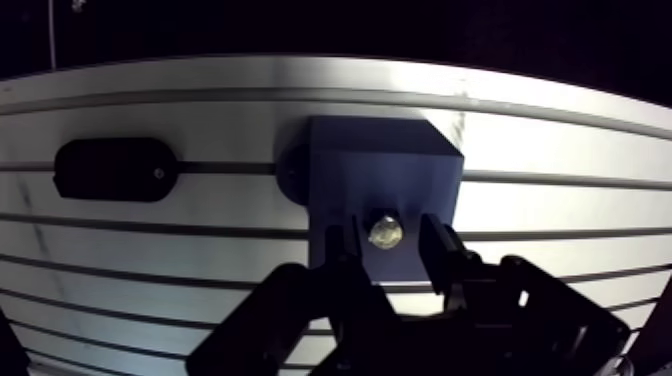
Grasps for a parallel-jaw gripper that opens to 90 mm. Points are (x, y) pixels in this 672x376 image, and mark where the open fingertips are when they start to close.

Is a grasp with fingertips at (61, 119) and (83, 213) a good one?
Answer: Yes

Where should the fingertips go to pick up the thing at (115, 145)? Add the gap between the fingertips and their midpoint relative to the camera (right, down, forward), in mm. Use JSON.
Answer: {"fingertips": [[86, 126], [90, 204]], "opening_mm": 63, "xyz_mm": [-172, -18, 245]}

